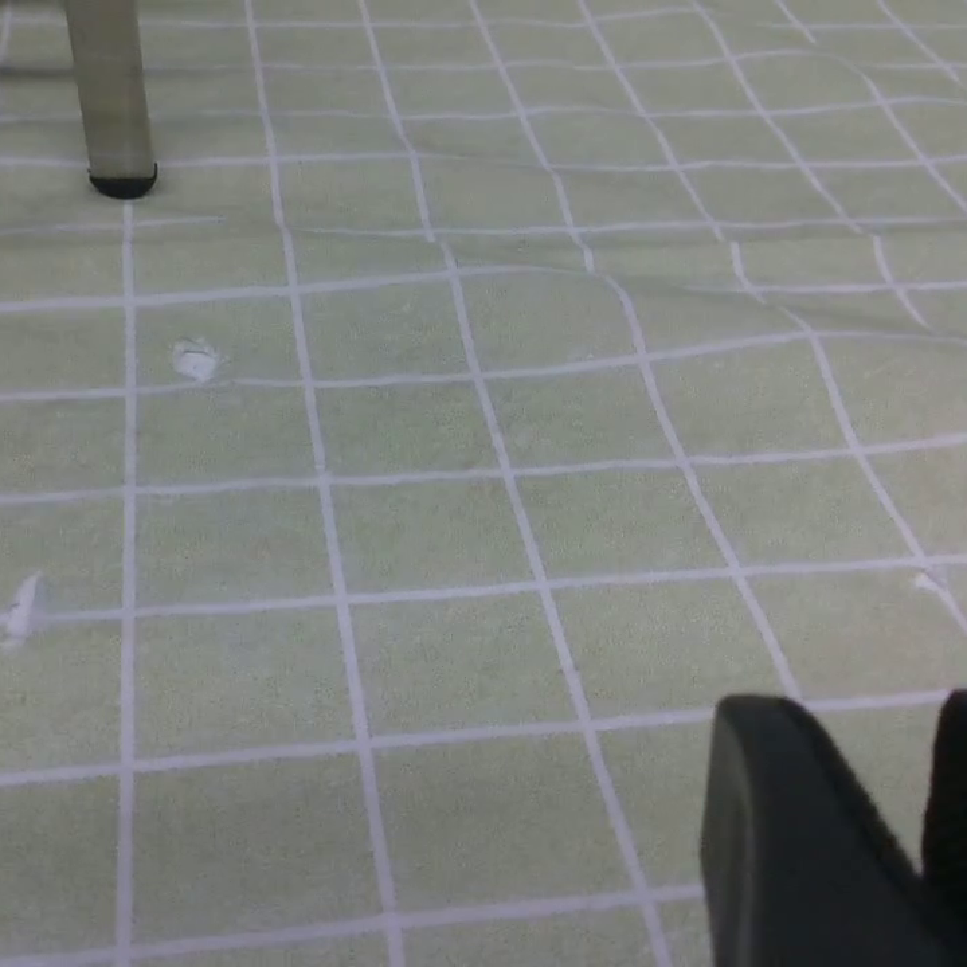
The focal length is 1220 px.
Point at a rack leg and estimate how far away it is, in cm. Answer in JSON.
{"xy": [112, 96], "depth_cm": 38.8}
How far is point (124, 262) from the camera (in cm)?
37.8
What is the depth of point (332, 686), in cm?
26.3
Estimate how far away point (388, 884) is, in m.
0.230
